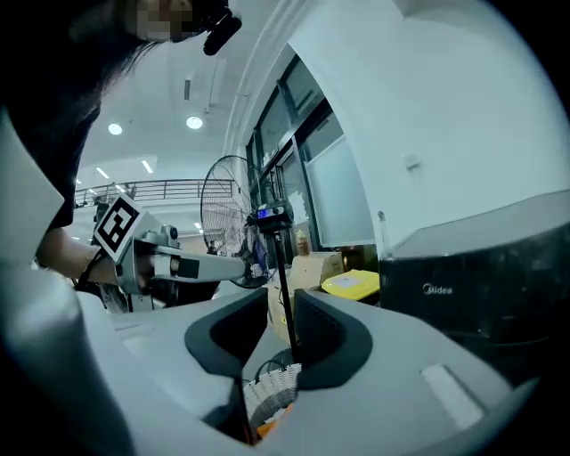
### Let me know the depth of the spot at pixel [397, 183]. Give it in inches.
approximately 27 inches

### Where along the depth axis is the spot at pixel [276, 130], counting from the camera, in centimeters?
approximately 278 centimeters

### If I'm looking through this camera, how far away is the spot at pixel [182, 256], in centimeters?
approximately 12 centimeters

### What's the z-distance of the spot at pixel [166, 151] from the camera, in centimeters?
approximately 385 centimeters

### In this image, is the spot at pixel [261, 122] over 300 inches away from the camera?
no

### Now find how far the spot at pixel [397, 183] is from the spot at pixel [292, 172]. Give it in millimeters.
approximately 1777 millimeters

